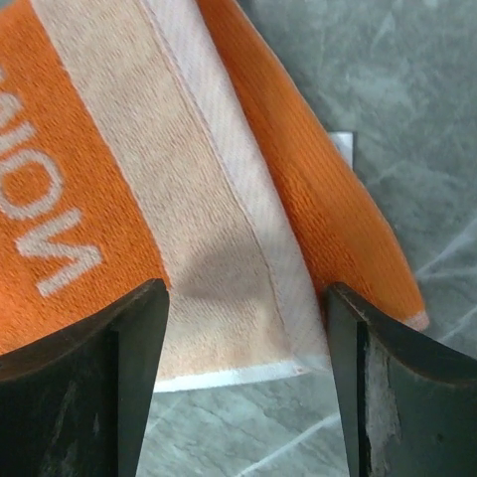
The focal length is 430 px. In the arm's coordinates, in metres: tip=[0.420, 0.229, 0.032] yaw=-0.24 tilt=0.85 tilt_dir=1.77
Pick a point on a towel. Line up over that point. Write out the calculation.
Towel: at (100, 156)
Spot straight below the gripper: (253, 287)
Offset right in the picture ≈ -0.050 m
Offset up in the picture ≈ 0.046 m
Picture right, in the arm's axes = (cos(yaw), sin(yaw)) = (cos(-0.24), sin(-0.24)) = (0.971, -0.238)
Picture up, in the arm's axes = (-sin(yaw), cos(yaw)) = (0.238, 0.971)
Move = offset right * picture right + offset up * picture up = -0.050 * (0.971, -0.238) + 0.046 * (0.238, 0.971) = (-0.038, 0.057) m
Goal = tip + move = (0.420, 0.229) + (-0.038, 0.057) = (0.382, 0.286) m
Length of the move = sqrt((-0.038)^2 + 0.057^2) = 0.069 m
Lined up already (within 0.02 m)? 0.069 >= 0.02, so no
